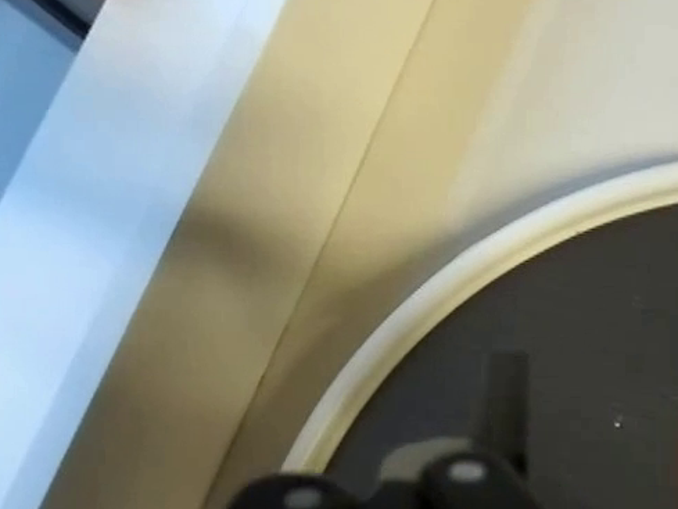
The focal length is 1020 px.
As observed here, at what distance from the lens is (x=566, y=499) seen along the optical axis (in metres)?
0.41

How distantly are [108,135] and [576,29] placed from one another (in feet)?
0.77

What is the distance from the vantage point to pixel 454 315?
0.47m

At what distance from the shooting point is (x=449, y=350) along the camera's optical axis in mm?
461

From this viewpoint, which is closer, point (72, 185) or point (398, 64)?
point (72, 185)

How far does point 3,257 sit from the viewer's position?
1.609ft

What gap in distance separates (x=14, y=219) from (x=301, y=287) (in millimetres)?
134

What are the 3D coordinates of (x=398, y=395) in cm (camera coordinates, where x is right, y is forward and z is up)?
(2.8, 46.5, -6.5)

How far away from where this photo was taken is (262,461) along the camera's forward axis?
0.51 metres

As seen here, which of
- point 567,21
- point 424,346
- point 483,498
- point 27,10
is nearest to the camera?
point 483,498

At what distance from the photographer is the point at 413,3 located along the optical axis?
54.8 centimetres

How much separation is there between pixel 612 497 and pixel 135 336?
0.693 feet

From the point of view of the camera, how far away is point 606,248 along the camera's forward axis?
1.461 ft

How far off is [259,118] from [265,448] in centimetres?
16.0

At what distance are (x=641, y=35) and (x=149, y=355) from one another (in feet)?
0.92

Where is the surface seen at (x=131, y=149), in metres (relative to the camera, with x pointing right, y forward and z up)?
(-0.091, 0.484, 0.047)

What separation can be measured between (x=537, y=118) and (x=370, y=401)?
16.5 centimetres

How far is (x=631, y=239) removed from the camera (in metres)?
0.44

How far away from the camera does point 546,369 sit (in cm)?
43.7

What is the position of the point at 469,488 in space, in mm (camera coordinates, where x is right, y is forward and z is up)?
(15, 117, -27)

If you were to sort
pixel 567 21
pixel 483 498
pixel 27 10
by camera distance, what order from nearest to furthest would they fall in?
pixel 483 498, pixel 567 21, pixel 27 10

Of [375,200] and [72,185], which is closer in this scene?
[72,185]
